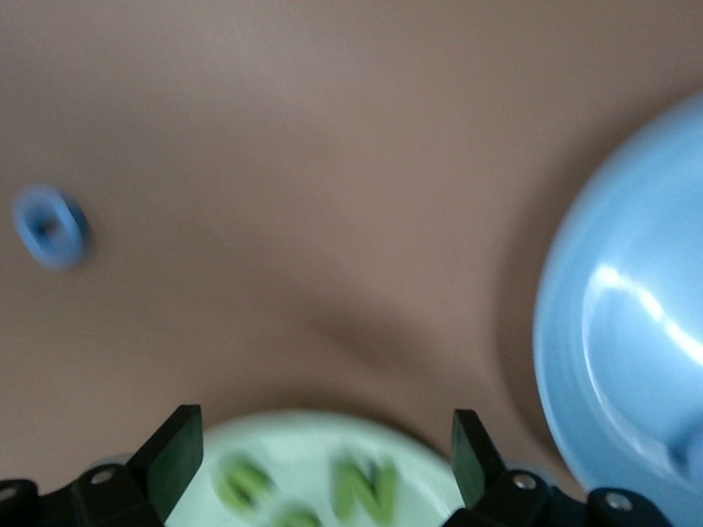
For a straight-on approach to the green letters @ (369, 490), what lateral and vertical repositioning does the gripper need first?
Right by 1.7 cm, down by 4.5 cm.
Need the left-right offset of the green plate @ (309, 438) wrt the fingertips.
Left by 1.1 cm.
find the forward offset of the green plate @ (309, 438) from the fingertips along the approach axis
3.1 cm.
Give the depth of the green letters @ (369, 490) relative to the camera.
19.9 cm.
My camera shows the green plate @ (309, 438); should I move up or down in this frame to point straight at it?
Down.
